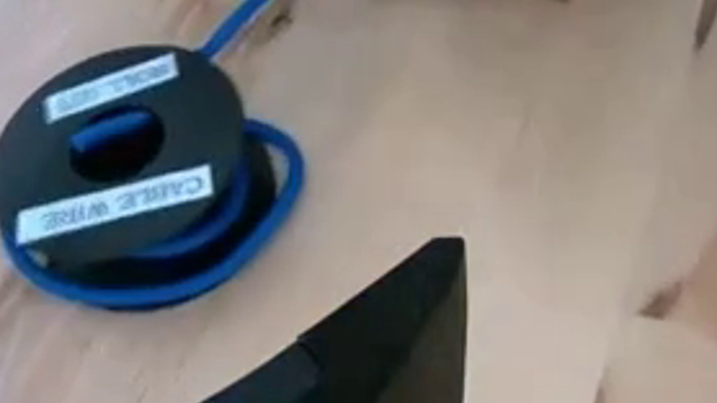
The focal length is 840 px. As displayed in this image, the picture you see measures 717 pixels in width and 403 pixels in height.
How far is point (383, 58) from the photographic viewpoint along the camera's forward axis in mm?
281

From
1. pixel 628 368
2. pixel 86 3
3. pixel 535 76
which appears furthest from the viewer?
pixel 86 3

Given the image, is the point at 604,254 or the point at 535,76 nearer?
the point at 604,254

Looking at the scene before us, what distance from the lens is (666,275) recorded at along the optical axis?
0.224 meters

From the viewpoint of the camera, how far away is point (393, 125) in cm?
26.6

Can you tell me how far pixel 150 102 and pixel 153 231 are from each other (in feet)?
0.134

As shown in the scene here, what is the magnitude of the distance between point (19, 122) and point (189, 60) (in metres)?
0.048

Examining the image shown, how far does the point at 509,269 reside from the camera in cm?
23.3

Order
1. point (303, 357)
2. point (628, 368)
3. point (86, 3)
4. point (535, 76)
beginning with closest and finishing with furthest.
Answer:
point (303, 357), point (628, 368), point (535, 76), point (86, 3)

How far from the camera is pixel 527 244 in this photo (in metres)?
0.237

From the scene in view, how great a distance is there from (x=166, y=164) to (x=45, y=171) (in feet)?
0.105

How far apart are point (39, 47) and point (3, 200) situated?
0.311 feet

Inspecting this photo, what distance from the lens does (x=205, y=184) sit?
8.85 inches

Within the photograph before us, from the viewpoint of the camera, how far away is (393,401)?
0.070 meters

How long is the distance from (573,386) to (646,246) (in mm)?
46

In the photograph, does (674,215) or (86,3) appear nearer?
(674,215)

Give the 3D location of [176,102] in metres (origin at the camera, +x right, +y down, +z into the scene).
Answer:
(-0.049, -0.028, 0.241)

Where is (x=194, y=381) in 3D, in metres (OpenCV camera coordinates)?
(-0.042, 0.047, 0.235)

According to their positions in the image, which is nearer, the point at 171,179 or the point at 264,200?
the point at 171,179

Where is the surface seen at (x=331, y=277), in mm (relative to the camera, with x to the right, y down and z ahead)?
(-6, 21, 243)

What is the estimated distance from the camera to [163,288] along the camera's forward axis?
24.2cm

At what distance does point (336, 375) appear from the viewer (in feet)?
0.230
